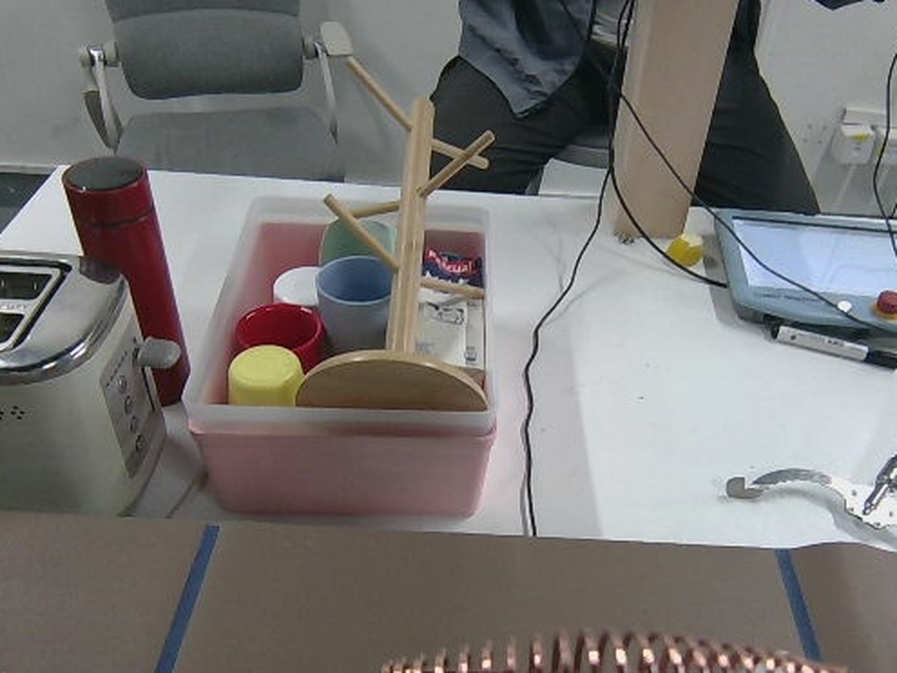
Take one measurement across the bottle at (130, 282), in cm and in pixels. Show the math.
Actual span ≈ 22.0 cm
Edges: (100, 158), (160, 401)
Span in the image = sqrt((160 - 100)^2 + (401 - 158)^2) = 250 px
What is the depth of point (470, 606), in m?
0.547
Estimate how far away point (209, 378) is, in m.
0.684
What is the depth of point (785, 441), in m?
0.847
